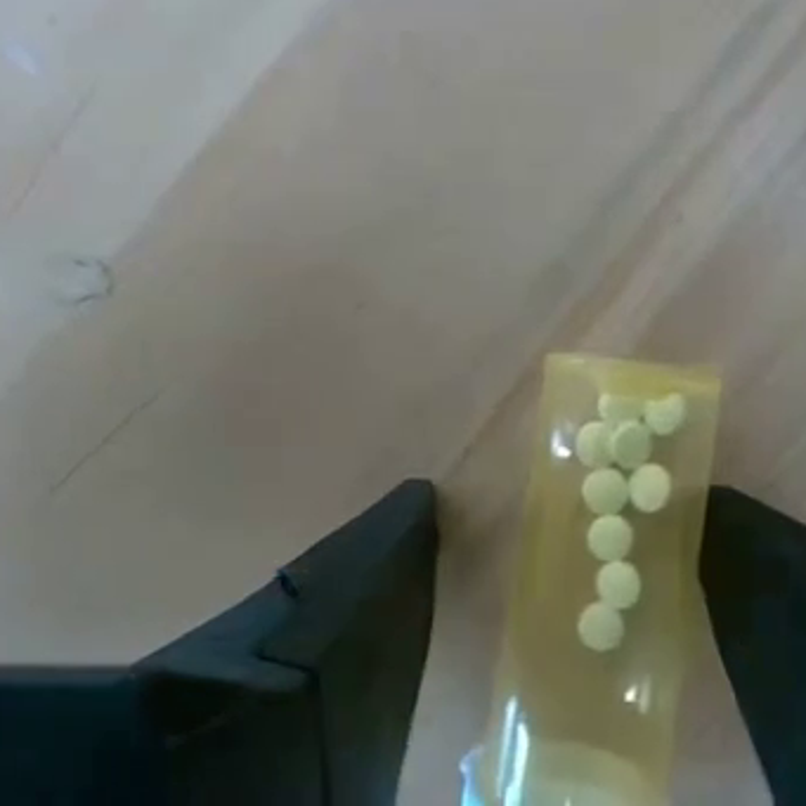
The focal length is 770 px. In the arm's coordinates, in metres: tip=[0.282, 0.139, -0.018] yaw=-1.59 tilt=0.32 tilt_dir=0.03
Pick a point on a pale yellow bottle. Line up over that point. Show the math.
Pale yellow bottle: pixel (606, 601)
Where the gripper would land: (583, 520)
Offset right in the picture ≈ 0.002 m
Offset up in the picture ≈ -0.008 m
Picture right, in the arm's axes = (cos(yaw), sin(yaw)) = (cos(-1.59), sin(-1.59)) = (-0.019, -1.000)
Picture up, in the arm's axes = (-sin(yaw), cos(yaw)) = (1.000, -0.019)
Move = offset right × picture right + offset up × picture up = 0.002 × (-0.019, -1.000) + (-0.008) × (1.000, -0.019) = (-0.008, -0.002) m
Goal = tip + move = (0.282, 0.139) + (-0.008, -0.002) = (0.274, 0.137) m
Length of the move = √((-0.008)² + (-0.002)²) = 0.008 m
Lined up already (within 0.02 m)? 0.008 < 0.02, so yes
